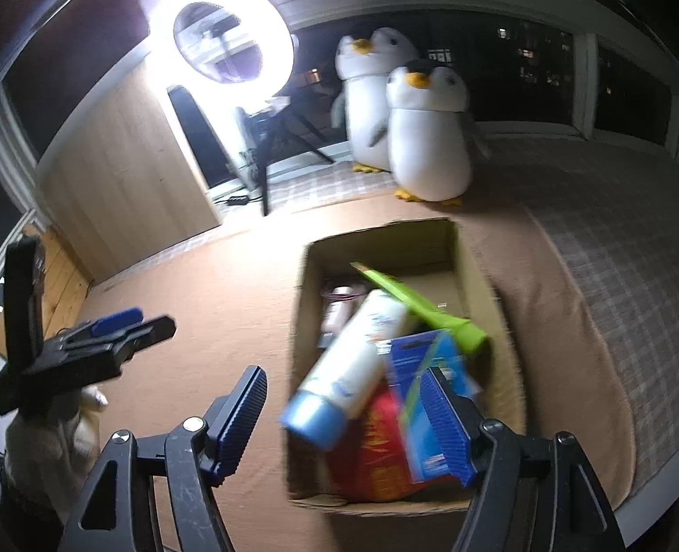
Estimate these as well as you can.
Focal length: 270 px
[INFO] the spot at pixel (x=255, y=266) depth from viewpoint (m): 0.40
[INFO] depth to the spot at pixel (x=424, y=300) (m): 0.24
[INFO] distance from camera to the spot at pixel (x=442, y=265) (m): 0.30
[INFO] spatial distance the spot at pixel (x=255, y=266) to the spot at pixel (x=290, y=439) (m): 0.28
[INFO] the spot at pixel (x=234, y=362) minus the spot at pixel (x=290, y=439) depth (m): 0.13
[INFO] depth to the spot at pixel (x=148, y=226) (m): 0.51
[INFO] direct distance the spot at pixel (x=442, y=265)–the spot at pixel (x=424, y=300) (m): 0.08
[INFO] 3D dist the spot at pixel (x=148, y=226) to the spot at pixel (x=234, y=362) (m): 0.44
